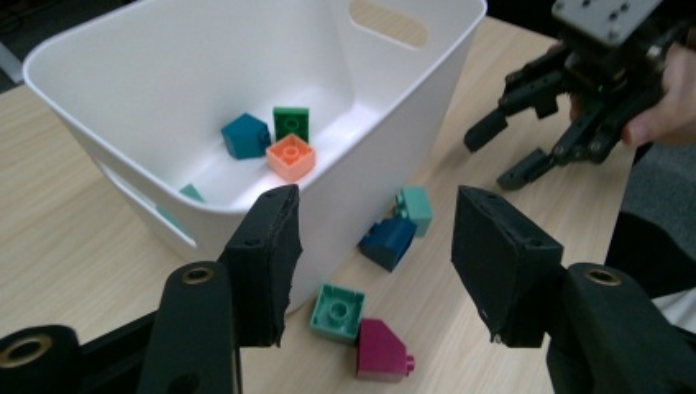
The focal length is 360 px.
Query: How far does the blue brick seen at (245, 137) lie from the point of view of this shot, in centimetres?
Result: about 32.0 centimetres
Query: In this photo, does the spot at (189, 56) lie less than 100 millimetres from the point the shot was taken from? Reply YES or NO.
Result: NO
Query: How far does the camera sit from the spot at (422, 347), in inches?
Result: about 9.8 inches
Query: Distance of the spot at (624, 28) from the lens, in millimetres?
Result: about 209 millimetres
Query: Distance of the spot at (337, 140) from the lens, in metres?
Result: about 0.365 metres
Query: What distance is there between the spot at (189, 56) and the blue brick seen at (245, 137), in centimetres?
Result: about 7.8 centimetres
